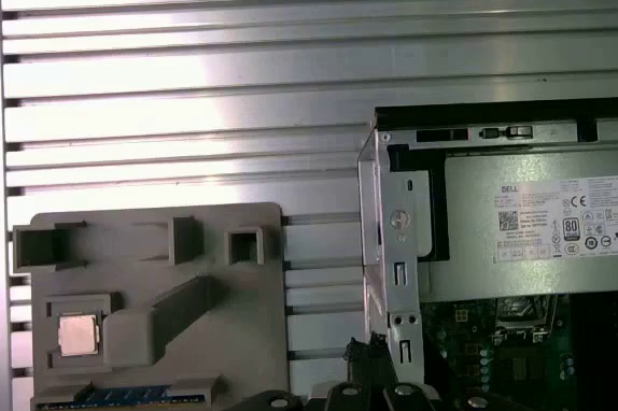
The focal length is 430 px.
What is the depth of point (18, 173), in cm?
37.7
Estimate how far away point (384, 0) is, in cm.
38.9
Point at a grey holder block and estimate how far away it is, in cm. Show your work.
Location: (41, 244)
Endpoints: (49, 224), (51, 272)
Span in pixels = √((51 − 49)² + (272 − 224)²) = 48 px
Actual span ≈ 4.1 cm
Depth = focal length × actual span / span in pixels = 430 × 4.1 / 48 = 36.7 cm
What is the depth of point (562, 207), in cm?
22.6
